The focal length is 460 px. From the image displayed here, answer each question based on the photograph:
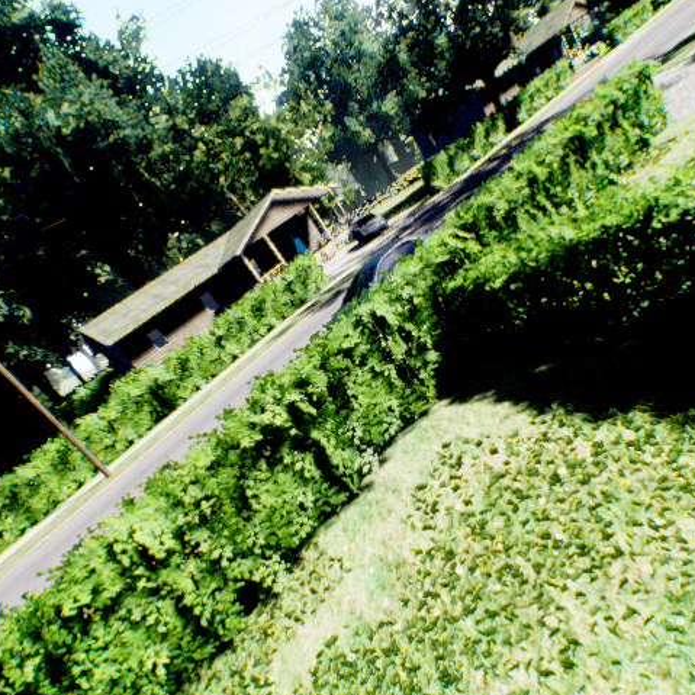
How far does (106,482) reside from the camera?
17.4m

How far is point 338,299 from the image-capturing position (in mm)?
21215

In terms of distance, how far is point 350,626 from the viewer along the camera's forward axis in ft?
15.5

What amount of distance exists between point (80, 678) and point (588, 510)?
5.28 meters

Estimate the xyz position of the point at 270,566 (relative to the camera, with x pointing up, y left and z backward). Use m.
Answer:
(-2.94, 1.02, -6.13)

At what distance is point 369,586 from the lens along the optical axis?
5.07 meters

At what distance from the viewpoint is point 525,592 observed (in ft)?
12.6

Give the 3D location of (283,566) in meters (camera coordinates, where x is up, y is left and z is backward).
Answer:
(-2.81, 0.80, -5.84)

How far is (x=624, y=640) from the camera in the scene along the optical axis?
123 inches

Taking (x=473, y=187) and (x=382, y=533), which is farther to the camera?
(x=473, y=187)

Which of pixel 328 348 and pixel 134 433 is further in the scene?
pixel 134 433

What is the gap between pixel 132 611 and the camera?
5.15 meters

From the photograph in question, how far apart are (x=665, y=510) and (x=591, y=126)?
399 inches

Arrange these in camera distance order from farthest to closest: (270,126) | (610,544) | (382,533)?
(270,126) → (382,533) → (610,544)

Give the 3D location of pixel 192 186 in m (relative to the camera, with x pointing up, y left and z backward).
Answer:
(18.00, 17.32, -53.85)

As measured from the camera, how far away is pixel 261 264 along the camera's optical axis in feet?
135

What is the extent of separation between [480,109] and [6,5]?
159ft

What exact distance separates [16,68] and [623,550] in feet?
221

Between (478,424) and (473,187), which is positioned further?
(473,187)

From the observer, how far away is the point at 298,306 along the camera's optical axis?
1009 inches

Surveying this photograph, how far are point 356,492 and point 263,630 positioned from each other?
219 cm

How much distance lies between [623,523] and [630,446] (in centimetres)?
95

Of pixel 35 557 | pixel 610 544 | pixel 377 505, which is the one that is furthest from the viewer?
pixel 35 557
